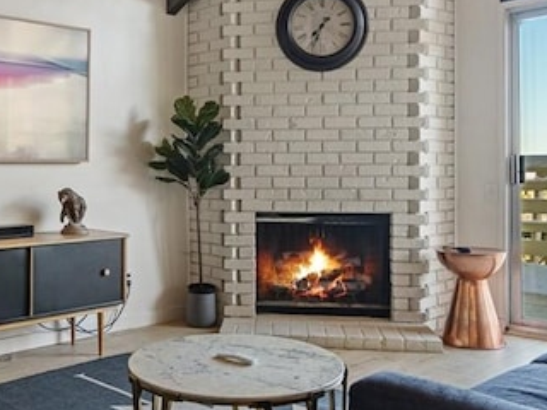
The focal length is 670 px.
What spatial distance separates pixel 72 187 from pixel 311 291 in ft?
5.74

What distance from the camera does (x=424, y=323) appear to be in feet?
14.8

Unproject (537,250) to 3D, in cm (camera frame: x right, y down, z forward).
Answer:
(168, 28, 468)

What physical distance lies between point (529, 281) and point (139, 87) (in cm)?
289

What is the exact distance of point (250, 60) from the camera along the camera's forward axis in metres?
4.53

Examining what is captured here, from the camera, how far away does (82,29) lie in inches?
160

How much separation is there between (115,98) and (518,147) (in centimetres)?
270

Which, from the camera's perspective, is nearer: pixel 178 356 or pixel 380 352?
pixel 178 356

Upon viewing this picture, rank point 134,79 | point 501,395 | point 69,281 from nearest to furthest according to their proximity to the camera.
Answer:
point 501,395 < point 69,281 < point 134,79

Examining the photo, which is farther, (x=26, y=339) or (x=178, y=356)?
(x=26, y=339)

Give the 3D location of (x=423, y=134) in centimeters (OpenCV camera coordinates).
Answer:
(94, -46, 445)

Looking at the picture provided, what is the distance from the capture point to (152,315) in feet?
15.4

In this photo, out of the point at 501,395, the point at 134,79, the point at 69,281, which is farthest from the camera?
the point at 134,79

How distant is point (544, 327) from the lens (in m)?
4.65

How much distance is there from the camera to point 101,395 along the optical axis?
314cm

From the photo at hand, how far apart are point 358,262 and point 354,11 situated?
1.65 m

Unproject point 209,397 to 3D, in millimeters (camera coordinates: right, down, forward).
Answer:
(-194, 565, 2005)

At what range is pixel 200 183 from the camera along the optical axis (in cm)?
453

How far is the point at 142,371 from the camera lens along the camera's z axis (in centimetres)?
219

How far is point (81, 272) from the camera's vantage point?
3.68 m

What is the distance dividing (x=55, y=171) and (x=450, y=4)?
2.89 meters

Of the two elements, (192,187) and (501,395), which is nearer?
(501,395)

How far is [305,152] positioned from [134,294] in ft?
4.96
